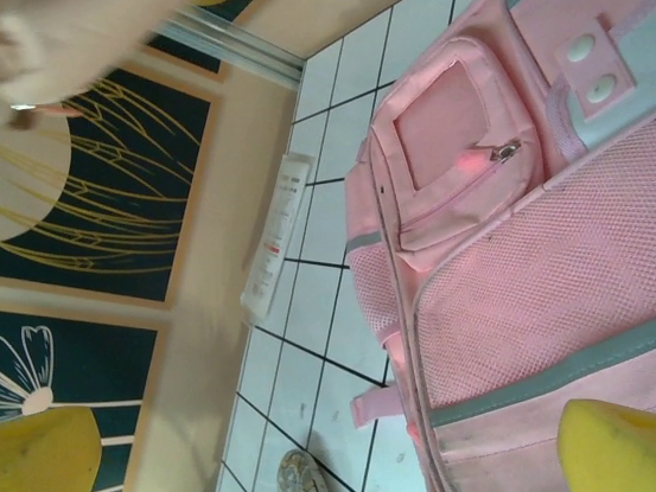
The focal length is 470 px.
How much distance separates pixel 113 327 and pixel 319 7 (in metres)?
0.509

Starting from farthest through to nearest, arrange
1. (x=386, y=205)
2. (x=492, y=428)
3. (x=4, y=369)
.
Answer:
(x=4, y=369) > (x=386, y=205) > (x=492, y=428)

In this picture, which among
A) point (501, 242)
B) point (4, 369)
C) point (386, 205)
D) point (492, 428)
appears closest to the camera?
point (492, 428)

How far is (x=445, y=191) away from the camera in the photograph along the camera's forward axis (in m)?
0.329

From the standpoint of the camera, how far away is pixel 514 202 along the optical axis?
0.892 ft

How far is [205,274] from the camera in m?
0.709

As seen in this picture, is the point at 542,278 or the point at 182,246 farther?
the point at 182,246

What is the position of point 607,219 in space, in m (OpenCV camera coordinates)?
(0.131, -0.012, 0.222)

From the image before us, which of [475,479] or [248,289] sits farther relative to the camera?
[248,289]

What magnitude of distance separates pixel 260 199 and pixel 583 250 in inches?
22.46

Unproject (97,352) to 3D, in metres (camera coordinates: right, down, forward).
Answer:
(-0.321, 0.149, 0.639)

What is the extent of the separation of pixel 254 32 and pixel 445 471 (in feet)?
2.090

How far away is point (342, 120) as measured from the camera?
1.883ft

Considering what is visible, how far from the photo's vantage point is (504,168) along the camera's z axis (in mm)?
285

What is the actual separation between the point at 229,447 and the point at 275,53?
1.919 ft

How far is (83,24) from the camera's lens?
0.279 m

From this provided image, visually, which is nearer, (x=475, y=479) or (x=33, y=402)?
(x=475, y=479)

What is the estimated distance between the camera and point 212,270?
713 millimetres

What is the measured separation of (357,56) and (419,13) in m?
0.106

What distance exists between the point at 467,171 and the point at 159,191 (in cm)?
49.2

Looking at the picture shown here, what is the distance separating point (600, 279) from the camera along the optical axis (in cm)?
21.4

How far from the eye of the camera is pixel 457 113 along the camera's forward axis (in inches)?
13.18

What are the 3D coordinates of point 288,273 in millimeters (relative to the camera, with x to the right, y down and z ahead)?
(-51, 35, 608)
